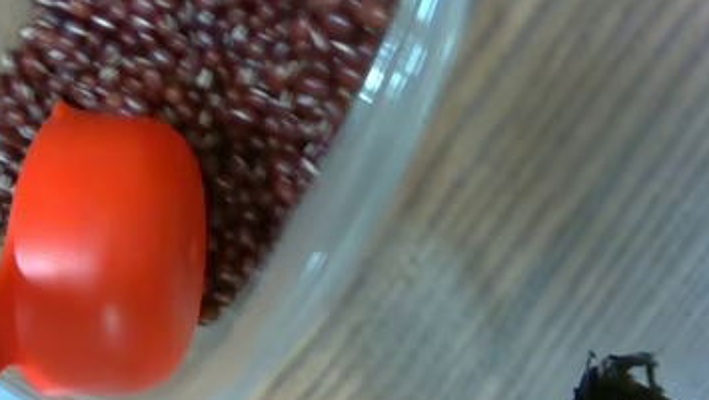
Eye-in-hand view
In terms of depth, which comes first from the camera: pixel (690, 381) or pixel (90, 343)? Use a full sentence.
Pixel (690, 381) and pixel (90, 343) differ in depth, and the closer of them is pixel (90, 343).
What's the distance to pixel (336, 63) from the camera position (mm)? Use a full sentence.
The camera is separated from pixel (336, 63) by 157 millimetres.
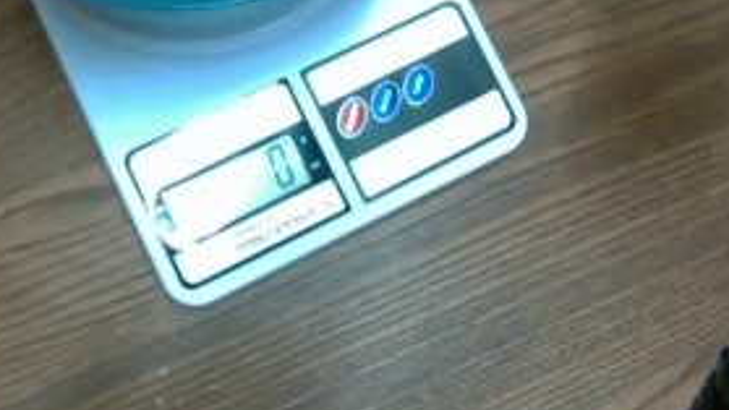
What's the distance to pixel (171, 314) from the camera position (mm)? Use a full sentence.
The camera is separated from pixel (171, 314) by 323 millimetres.
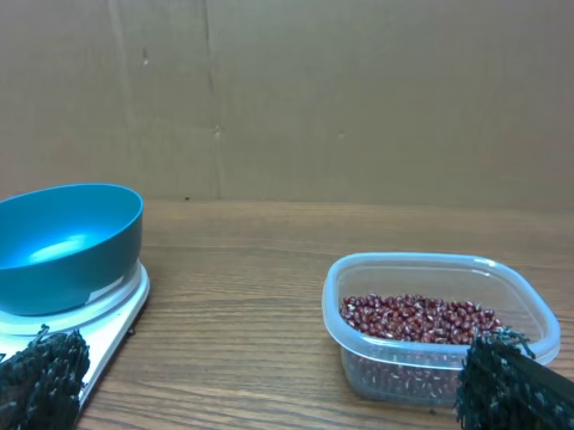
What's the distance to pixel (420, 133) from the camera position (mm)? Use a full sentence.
The camera is separated from pixel (420, 133) by 569 millimetres.
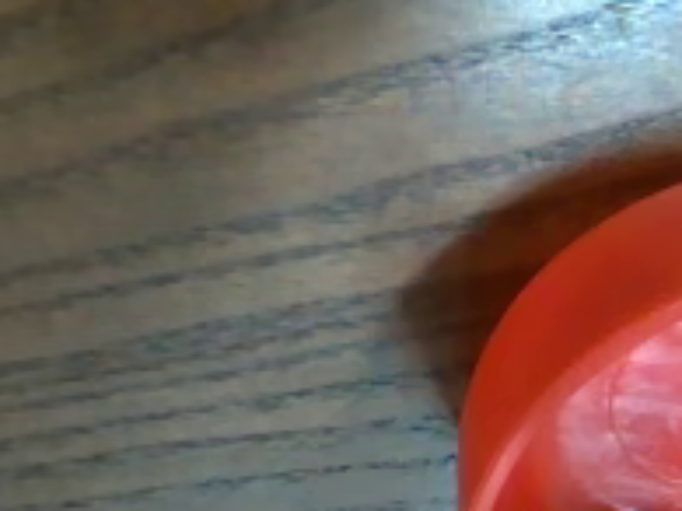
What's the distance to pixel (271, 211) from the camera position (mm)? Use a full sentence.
The camera is separated from pixel (271, 211) by 123 millimetres.
